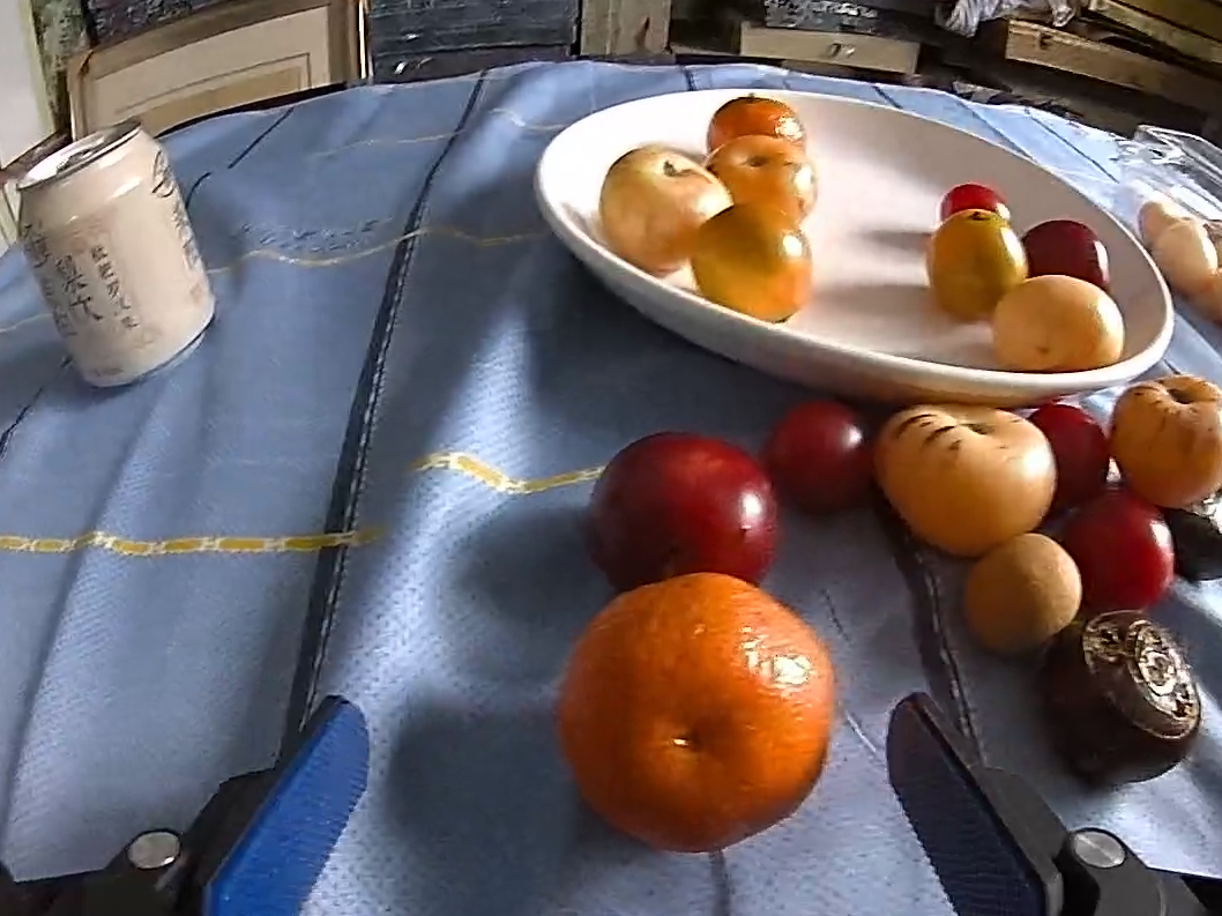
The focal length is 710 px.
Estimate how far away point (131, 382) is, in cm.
21.8
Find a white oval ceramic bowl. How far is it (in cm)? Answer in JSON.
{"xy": [870, 370], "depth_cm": 16.7}
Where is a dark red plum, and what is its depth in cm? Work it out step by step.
Position in the image: (685, 511)
Edges: (589, 515), (777, 503)
Apparent size = √((777 − 589)² + (515 − 503)²) = 188 px
Real size ≈ 3.9 cm
Depth = focal length × real size / apparent size = 710 × 3.9 / 188 = 14.7 cm
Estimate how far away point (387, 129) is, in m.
0.400
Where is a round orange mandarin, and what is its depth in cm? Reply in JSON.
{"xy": [697, 710], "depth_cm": 10.2}
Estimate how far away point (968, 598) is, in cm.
15.0
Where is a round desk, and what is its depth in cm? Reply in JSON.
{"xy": [84, 647], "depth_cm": 14.7}
